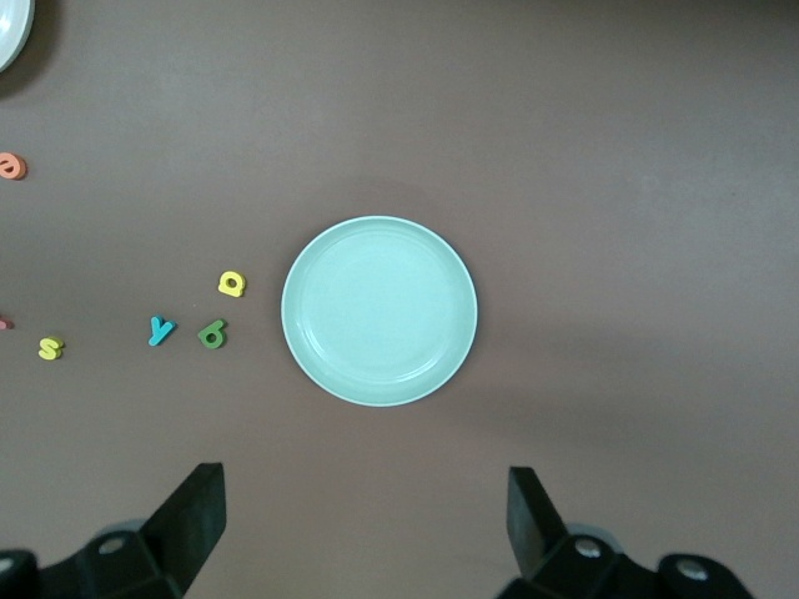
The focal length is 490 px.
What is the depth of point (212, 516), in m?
0.142
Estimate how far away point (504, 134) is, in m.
0.474
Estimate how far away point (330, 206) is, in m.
0.493
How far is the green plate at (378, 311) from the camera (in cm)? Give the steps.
Physical size ≈ 19.8 cm
Edge pixels: (281, 311), (477, 311)
Apparent size = 477 - 281 = 196 px
Distance = focal length · physical size / apparent size = 490 · 19.8 / 196 = 49.5 cm
